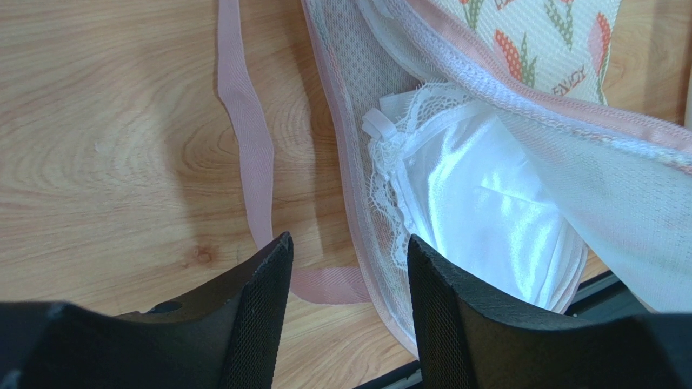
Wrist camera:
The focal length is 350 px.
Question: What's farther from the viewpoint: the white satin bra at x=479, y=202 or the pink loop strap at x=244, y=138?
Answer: The white satin bra.

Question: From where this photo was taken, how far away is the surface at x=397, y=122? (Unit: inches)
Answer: 6.6 inches.

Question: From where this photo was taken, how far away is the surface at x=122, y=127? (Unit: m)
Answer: 0.146 metres.

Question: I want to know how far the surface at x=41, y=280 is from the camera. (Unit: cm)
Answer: 14.7 centimetres.

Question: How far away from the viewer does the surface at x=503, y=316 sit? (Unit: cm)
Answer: 6.8 centimetres.

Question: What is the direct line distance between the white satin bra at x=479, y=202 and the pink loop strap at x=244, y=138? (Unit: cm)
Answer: 12.9 centimetres.

